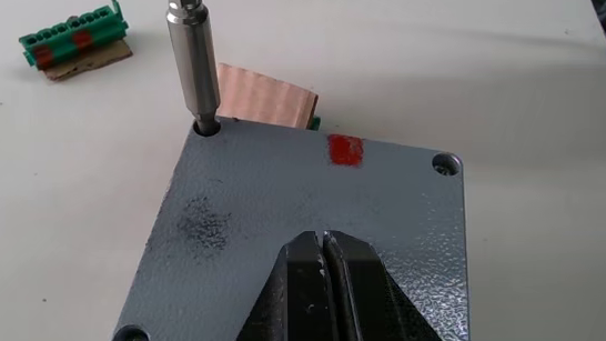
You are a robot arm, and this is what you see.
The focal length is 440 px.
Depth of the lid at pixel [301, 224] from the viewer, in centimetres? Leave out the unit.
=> 10.6
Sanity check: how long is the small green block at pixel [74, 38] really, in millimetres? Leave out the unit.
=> 49
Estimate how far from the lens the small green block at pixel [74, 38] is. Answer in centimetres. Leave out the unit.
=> 20.4
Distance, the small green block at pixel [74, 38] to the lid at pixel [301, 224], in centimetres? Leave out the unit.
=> 16.5
